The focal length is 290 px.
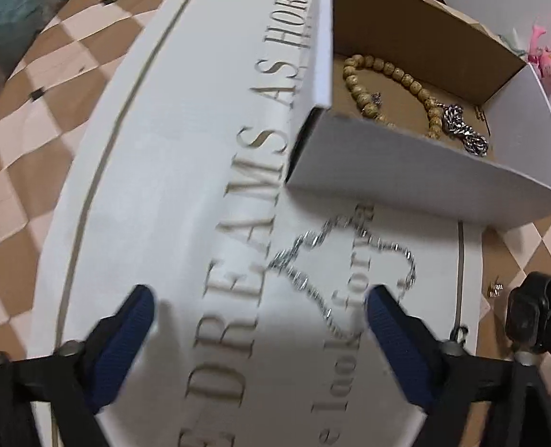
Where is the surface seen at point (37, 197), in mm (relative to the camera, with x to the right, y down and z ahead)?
(-141, -13, 132)

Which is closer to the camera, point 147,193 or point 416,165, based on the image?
point 416,165

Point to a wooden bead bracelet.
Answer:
[381,77]

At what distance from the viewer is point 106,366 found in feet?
0.22

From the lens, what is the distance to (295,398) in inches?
5.11

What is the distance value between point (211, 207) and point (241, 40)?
12.9 cm

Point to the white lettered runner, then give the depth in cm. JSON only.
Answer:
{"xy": [171, 167], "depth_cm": 15.0}

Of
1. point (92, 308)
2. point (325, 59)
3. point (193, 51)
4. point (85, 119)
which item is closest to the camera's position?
point (325, 59)

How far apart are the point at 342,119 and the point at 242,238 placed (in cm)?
8.0

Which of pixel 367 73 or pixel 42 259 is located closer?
pixel 42 259

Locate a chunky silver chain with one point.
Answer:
(462, 125)

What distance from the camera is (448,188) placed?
127 millimetres

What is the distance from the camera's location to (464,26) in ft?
0.44

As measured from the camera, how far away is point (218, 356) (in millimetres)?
130

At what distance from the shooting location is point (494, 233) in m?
0.17

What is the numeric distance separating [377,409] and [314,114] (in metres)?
0.15

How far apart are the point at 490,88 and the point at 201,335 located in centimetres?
27.9

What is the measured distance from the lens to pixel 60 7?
219 millimetres

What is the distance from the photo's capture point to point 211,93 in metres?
0.17

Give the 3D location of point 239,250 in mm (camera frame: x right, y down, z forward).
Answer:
(-18, 13, 145)
